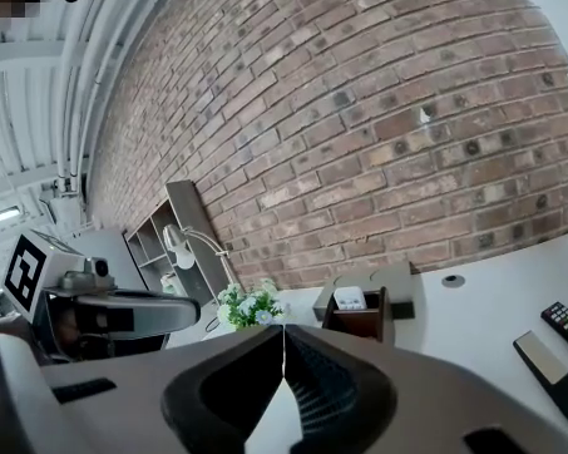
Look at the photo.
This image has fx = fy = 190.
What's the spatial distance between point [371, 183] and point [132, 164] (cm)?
About 149.7 cm apart.
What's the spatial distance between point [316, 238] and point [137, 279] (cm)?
About 175.8 cm apart.
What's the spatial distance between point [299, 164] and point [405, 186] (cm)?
About 30.5 cm apart.
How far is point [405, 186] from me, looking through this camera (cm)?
Roughly 43.6 cm from the viewpoint.
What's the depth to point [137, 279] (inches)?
Approximately 57.7 in.
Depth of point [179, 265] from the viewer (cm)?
48.8 cm from the camera.
